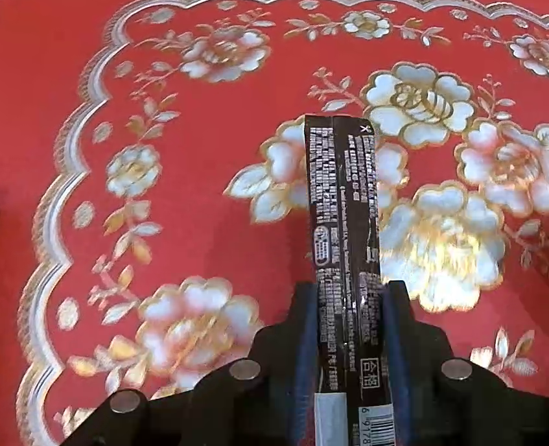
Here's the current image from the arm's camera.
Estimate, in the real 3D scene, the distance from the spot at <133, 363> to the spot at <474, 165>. 17.2 cm
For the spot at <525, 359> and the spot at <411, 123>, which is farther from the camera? the spot at <411, 123>
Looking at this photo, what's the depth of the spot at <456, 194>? 16.4 cm
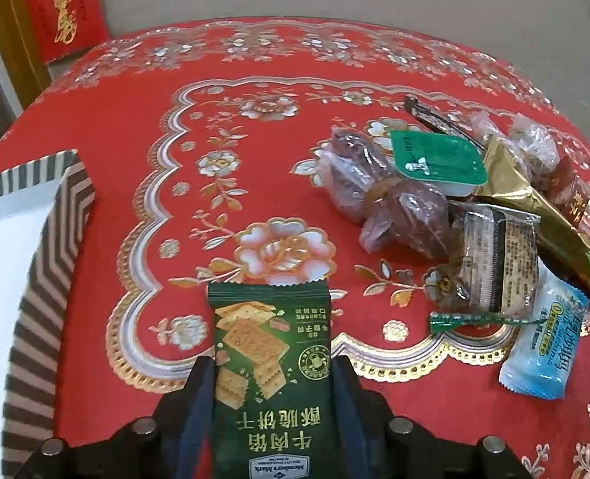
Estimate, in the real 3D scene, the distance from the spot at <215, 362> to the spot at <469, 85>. 45.0 cm
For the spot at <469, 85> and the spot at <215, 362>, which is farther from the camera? the spot at <469, 85>
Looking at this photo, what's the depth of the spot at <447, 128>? 17.7 cm
